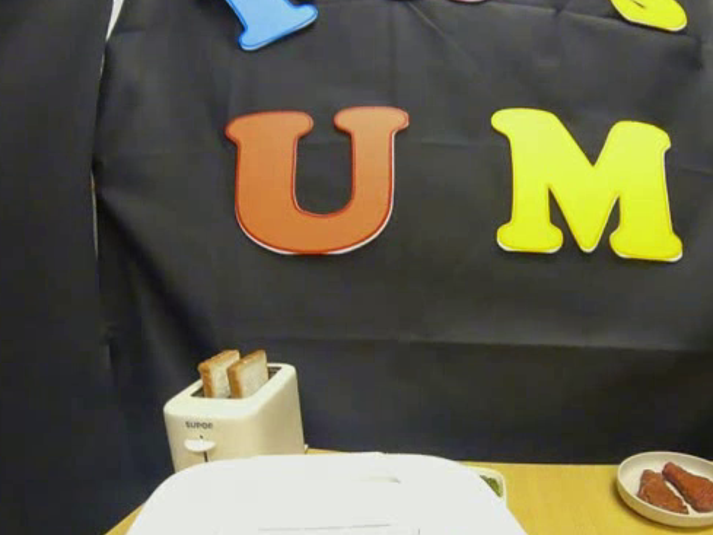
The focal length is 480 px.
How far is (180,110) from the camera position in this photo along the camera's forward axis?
2.730 feet

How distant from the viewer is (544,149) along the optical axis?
0.76 m

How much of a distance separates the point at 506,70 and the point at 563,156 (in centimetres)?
21.6

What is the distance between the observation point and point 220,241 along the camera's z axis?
0.81 metres

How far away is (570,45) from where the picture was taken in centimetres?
75.3

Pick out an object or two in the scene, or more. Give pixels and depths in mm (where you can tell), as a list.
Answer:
- toaster (232, 417): 466 mm
- rice cooker (322, 526)

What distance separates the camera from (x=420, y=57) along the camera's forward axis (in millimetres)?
801

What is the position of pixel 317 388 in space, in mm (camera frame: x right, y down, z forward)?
(-69, 236, 776)

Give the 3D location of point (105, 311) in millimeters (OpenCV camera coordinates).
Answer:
(-471, 74, 782)

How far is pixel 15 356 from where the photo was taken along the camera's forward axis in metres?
0.61

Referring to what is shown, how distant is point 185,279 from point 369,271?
332mm

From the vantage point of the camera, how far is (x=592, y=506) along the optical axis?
0.48 m

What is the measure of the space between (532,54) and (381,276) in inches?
22.80

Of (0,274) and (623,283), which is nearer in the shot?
(0,274)

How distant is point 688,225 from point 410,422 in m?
0.67

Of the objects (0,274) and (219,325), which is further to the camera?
(219,325)

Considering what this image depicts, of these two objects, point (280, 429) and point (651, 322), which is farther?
point (651, 322)

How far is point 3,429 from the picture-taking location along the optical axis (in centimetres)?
56.3
